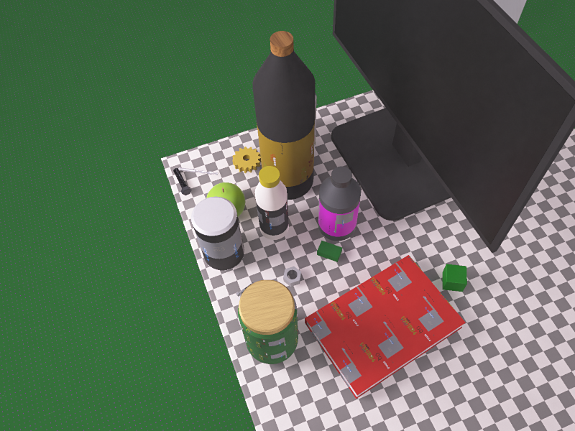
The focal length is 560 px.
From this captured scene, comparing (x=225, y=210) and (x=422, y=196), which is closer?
(x=225, y=210)

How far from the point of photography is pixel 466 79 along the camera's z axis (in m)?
0.69

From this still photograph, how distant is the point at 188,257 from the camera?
180.4 centimetres

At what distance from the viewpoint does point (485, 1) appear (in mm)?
607

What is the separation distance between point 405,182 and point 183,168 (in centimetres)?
38.9

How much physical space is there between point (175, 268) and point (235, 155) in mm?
881

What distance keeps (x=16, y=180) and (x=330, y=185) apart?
1556mm

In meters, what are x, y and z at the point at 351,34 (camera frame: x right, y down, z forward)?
(0.111, -0.311, 0.959)

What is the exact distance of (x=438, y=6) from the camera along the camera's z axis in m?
0.69

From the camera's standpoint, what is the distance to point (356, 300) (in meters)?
0.83

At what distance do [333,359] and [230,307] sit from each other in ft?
0.58

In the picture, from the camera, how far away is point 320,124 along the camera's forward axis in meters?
1.04

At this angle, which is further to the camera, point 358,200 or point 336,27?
point 336,27

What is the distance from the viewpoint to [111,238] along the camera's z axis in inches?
72.82

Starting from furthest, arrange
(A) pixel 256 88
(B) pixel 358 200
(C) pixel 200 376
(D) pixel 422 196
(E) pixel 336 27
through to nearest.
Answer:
1. (C) pixel 200 376
2. (E) pixel 336 27
3. (D) pixel 422 196
4. (B) pixel 358 200
5. (A) pixel 256 88

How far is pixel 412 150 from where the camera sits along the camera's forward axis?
932mm

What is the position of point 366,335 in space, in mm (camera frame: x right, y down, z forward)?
(114, 174, 803)

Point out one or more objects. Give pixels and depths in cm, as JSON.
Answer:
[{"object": "bottle", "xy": [272, 204], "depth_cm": 82.3}, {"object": "cube", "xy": [454, 277], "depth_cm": 83.7}, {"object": "can", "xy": [218, 233], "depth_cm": 78.6}]
